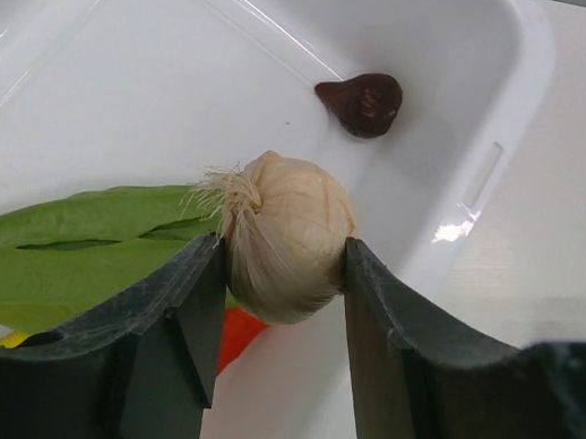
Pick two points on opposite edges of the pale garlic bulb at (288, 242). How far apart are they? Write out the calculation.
Real span ≈ 4.8 cm
Edges: (260, 156), (312, 313)
Apparent span = √((312 − 260)² + (313 − 156)²) = 165 px
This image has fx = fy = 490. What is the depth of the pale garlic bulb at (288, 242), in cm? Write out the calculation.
Distance from the camera = focal length × real span / apparent span = 490 × 4.8 / 165 = 14.3 cm
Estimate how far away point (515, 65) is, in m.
0.264
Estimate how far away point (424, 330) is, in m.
0.078
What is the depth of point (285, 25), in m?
0.384
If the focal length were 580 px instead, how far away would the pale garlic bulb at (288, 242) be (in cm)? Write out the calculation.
Distance from the camera = focal length × real span / apparent span = 580 × 4.8 / 165 = 16.9 cm
